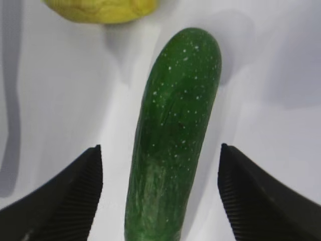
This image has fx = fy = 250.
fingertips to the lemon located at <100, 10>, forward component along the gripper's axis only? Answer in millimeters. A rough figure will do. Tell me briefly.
Close to 44 mm.
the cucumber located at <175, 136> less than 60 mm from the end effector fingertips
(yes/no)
Yes.
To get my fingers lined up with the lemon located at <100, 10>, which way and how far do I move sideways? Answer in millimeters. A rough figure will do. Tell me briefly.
Looks like 30 mm left.
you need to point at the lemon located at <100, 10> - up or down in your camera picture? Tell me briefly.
In the picture, up.
